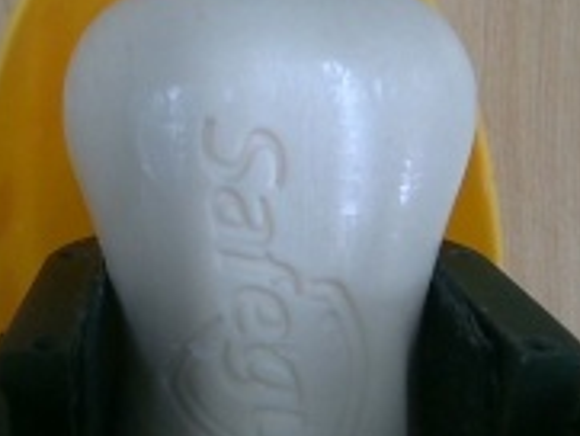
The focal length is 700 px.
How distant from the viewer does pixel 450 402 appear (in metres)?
0.080

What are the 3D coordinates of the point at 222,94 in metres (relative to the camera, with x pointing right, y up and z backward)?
(-0.007, 0.012, -0.067)

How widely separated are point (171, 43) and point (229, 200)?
0.054 feet

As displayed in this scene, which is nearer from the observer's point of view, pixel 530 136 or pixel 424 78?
pixel 424 78

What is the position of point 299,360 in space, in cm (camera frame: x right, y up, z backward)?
(0.1, -1.5, -7.1)

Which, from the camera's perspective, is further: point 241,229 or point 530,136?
point 530,136

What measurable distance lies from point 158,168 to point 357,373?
0.096ft

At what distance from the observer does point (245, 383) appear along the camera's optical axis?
70mm

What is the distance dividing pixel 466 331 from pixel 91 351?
4.0 centimetres

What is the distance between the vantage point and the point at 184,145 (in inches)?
2.66

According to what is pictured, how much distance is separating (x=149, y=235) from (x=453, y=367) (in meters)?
0.037

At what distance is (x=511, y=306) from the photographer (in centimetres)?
8.0

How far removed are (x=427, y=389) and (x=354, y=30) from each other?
4.2 centimetres

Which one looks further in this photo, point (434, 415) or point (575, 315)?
point (575, 315)

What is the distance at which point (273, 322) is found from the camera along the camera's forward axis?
0.070m

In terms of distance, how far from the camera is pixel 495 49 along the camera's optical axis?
16.7cm

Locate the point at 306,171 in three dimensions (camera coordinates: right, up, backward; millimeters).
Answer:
(1, 4, -69)

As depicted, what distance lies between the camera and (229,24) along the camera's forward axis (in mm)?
69

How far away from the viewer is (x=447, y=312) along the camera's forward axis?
0.267 feet

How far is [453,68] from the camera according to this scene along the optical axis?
78 mm

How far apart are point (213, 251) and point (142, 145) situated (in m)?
0.013
